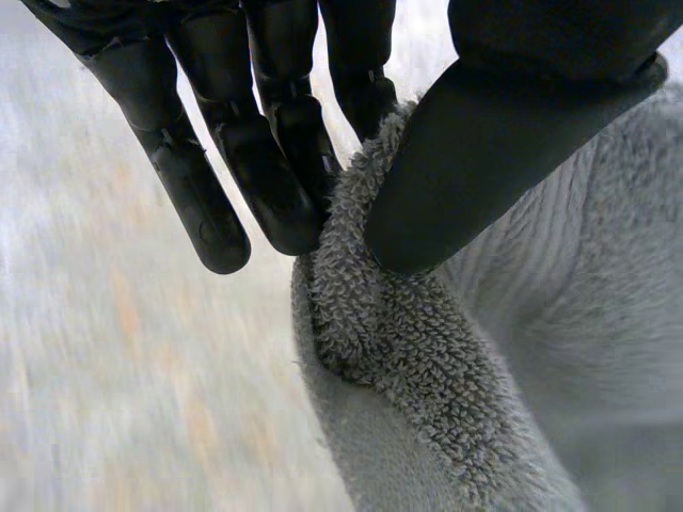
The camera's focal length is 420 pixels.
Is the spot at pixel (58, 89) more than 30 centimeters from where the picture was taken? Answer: Yep.
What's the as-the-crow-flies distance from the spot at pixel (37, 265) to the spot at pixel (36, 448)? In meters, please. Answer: 0.205 meters or so.
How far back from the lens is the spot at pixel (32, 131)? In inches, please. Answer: 21.7 inches.
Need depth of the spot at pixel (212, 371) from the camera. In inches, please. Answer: 18.7 inches, roughly.
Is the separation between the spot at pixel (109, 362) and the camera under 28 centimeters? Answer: Nope.
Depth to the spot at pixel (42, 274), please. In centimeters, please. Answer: Maybe 49.0 centimeters.
